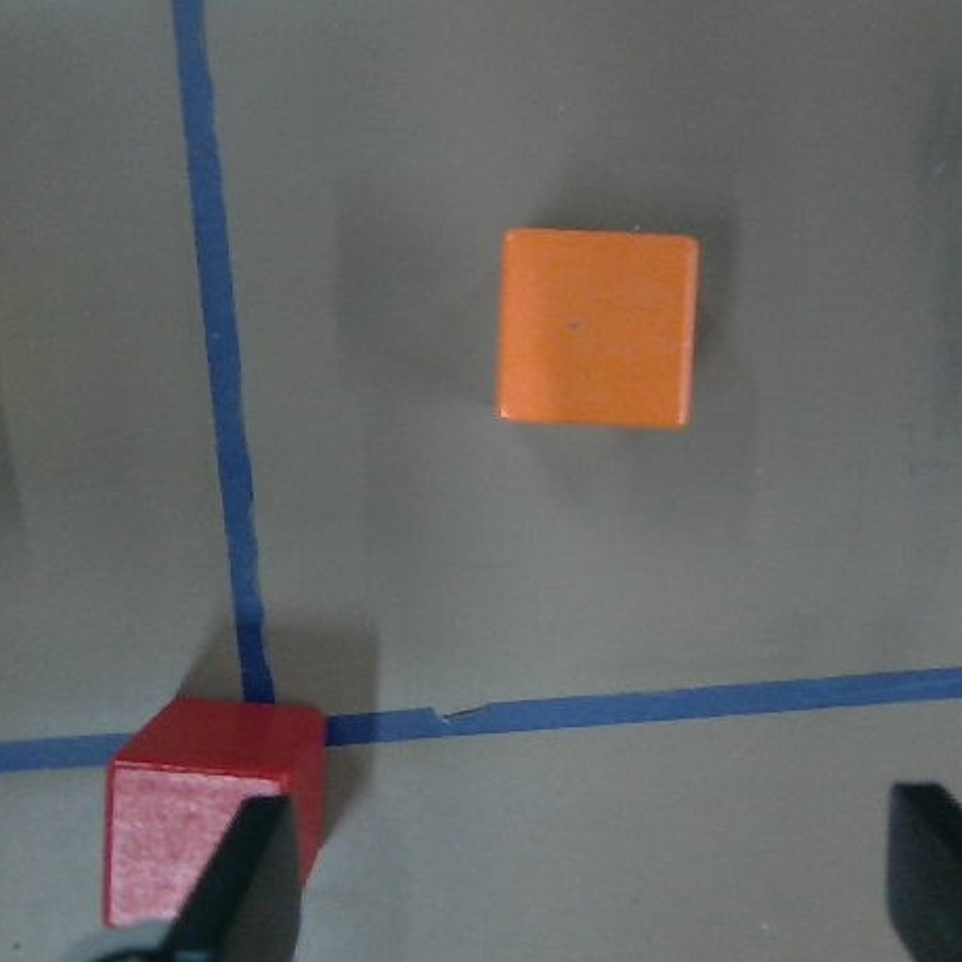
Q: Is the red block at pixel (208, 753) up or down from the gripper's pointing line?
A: Shift down.
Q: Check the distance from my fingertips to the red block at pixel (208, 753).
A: Around 5.7in, I'd say.
